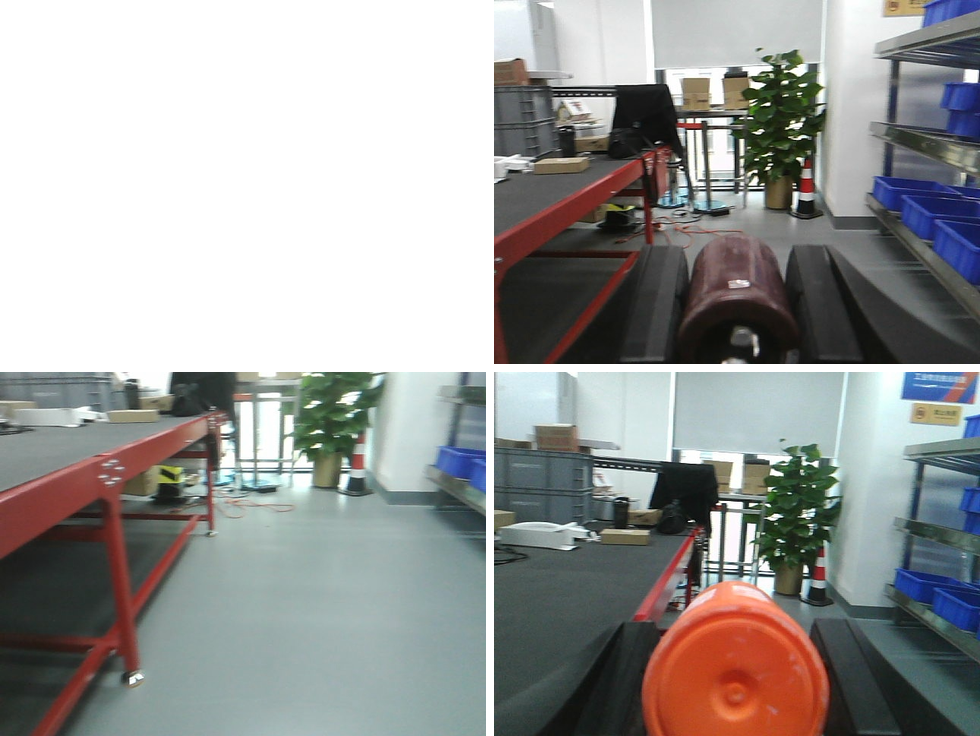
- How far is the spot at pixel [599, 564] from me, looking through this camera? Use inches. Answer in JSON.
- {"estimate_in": 49.8}
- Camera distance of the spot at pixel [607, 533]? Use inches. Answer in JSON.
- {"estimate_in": 61.0}
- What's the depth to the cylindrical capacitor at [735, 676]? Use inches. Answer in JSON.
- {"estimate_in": 3.5}
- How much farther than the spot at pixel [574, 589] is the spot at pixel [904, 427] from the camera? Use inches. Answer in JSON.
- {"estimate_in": 100.8}
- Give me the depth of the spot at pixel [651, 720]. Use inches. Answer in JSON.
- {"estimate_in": 3.5}
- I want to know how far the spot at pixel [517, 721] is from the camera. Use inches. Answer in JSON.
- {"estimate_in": 2.7}
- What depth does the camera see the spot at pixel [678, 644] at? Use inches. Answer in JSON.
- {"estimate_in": 3.5}
